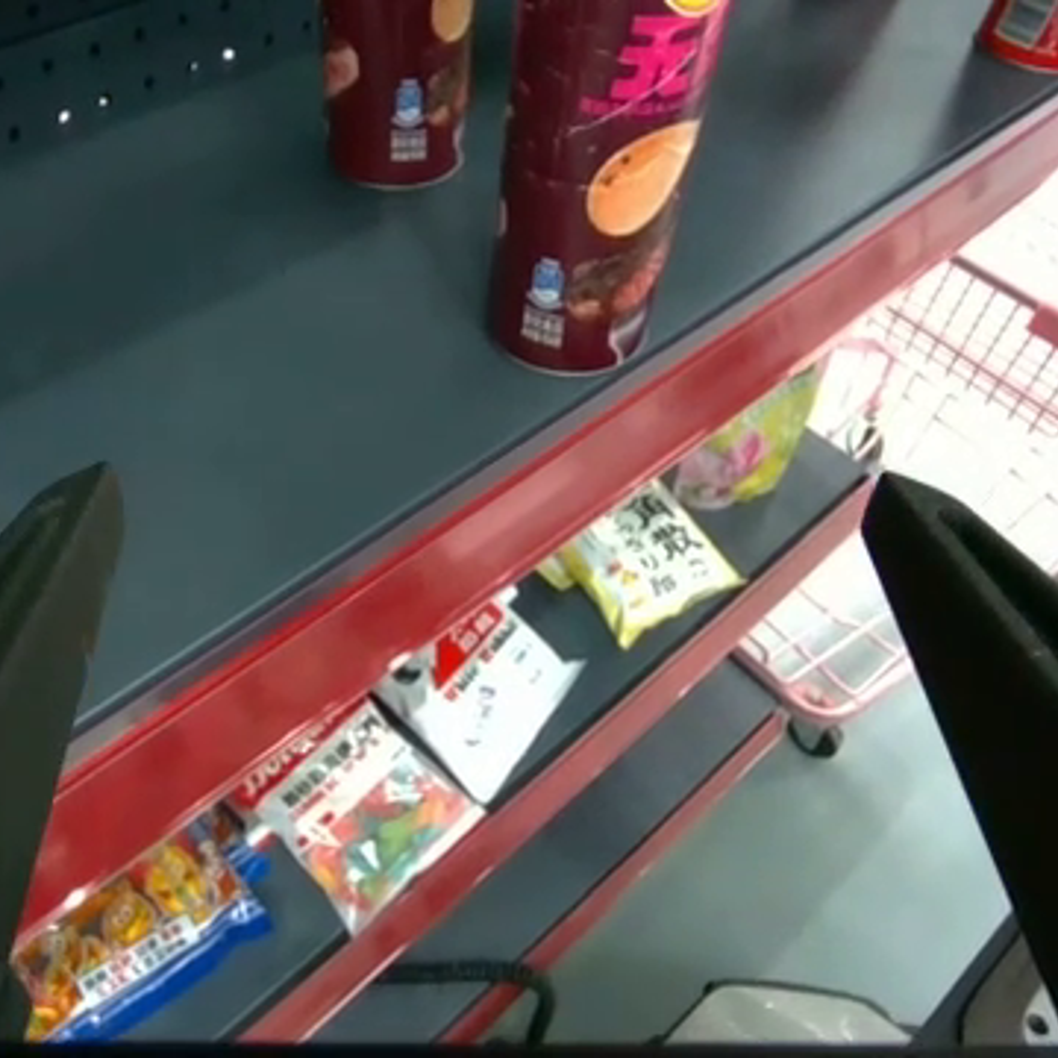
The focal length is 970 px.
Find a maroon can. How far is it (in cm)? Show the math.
Pixel: (386, 101)
Edge pixels: (327, 94), (468, 94)
Apparent span = 468 - 327 = 141 px
Real span: about 6.2 cm
Distance from the camera = focal length * real span / apparent span = 970 * 6.2 / 141 = 42.7 cm
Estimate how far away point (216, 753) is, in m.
0.301
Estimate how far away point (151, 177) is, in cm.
45.7
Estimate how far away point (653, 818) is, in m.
1.130
